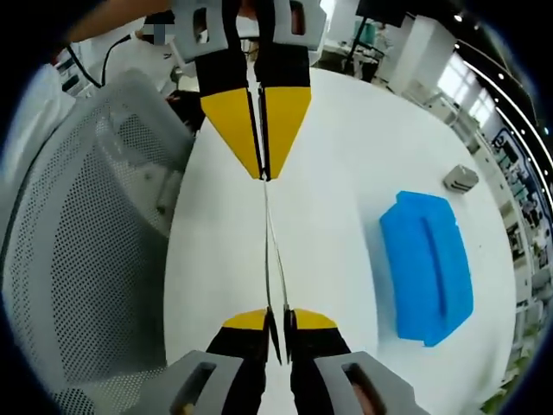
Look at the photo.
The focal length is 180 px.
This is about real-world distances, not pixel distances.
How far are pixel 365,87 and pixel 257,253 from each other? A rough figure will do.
658 millimeters

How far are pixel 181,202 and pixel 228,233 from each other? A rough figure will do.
70 millimeters

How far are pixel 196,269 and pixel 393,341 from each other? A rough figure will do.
227 millimeters

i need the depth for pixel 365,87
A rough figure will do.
458 millimeters

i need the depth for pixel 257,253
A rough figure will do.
174 millimeters

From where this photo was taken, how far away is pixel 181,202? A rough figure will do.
188 millimeters

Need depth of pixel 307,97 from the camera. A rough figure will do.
68 millimeters

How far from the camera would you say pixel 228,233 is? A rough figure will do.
179 millimeters

